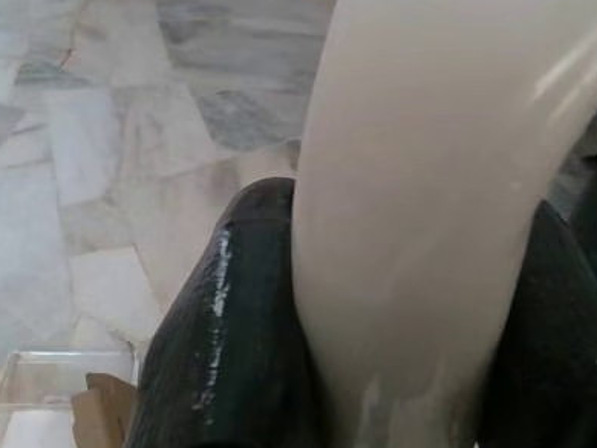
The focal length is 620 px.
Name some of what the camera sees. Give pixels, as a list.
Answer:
- cream dustpan handle [472, 126]

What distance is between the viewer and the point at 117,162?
113.8 cm

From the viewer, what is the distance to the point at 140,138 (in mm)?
1196

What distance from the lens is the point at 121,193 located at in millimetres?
1082

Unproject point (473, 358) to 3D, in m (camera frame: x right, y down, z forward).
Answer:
(0.018, 0.014, 0.065)

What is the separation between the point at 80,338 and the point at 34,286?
0.123 metres

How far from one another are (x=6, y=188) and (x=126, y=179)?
0.198m

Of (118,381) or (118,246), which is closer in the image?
(118,381)

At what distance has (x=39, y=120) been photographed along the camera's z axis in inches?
47.15

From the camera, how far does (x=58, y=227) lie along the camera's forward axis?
1012mm

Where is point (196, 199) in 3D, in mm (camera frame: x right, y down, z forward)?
(-179, -44, 1095)

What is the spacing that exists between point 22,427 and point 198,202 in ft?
1.515

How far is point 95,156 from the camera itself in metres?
1.142

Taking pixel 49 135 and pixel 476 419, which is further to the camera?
pixel 49 135

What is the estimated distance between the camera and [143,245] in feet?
3.302

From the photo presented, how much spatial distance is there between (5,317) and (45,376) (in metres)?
0.121

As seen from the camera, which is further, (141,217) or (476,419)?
(141,217)

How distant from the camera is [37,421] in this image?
2.540 ft
